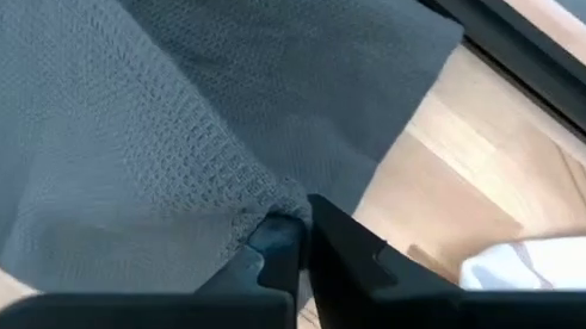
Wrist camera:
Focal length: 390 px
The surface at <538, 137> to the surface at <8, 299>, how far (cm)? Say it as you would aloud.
thirty-two centimetres
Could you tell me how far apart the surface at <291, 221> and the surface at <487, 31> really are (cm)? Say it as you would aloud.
seventeen centimetres
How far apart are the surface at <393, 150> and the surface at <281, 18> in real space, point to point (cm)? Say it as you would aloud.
nine centimetres
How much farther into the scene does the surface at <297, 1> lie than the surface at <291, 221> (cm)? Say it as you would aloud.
nine centimetres
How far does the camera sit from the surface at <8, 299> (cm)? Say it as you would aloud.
twenty-three centimetres
